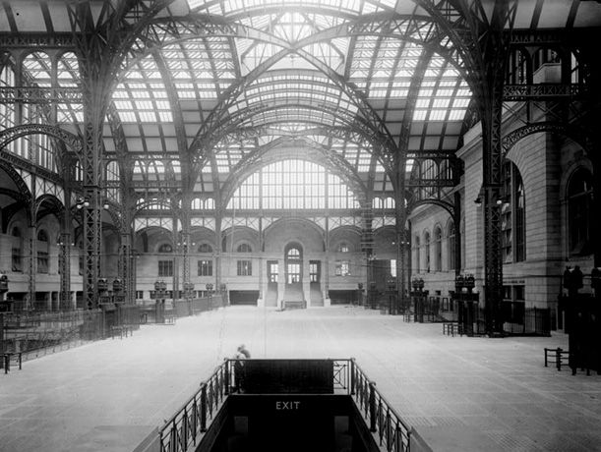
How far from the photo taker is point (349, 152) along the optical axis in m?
57.2

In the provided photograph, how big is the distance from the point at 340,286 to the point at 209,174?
1857 centimetres

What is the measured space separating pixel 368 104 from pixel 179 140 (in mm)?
14002

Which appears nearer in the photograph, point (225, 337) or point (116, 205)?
point (225, 337)

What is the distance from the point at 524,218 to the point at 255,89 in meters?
24.1

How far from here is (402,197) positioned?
42.1 meters

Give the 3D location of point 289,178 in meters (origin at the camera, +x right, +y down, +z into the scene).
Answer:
(-1.17, -5.15, 61.88)

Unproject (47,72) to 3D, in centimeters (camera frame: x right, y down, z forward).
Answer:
(-1658, -1010, 3762)

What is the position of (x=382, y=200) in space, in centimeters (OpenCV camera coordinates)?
(871, -268, 6122)

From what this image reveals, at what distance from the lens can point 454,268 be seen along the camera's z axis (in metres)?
46.1

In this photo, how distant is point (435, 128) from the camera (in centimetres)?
4466

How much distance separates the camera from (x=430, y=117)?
4381 cm

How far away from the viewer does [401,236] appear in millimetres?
42312

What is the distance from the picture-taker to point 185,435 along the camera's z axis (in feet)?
30.8

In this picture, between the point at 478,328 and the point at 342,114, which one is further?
the point at 342,114

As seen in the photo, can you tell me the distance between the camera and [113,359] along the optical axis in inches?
746

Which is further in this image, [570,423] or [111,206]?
[111,206]

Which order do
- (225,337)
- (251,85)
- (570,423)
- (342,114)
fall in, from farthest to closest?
(342,114) > (251,85) > (225,337) > (570,423)

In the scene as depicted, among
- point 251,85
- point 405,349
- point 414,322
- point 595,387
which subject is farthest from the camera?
point 251,85

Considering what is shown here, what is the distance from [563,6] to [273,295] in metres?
42.3

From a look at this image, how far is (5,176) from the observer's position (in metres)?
38.6

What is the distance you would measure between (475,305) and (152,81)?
82.4 feet

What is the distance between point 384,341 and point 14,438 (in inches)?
658
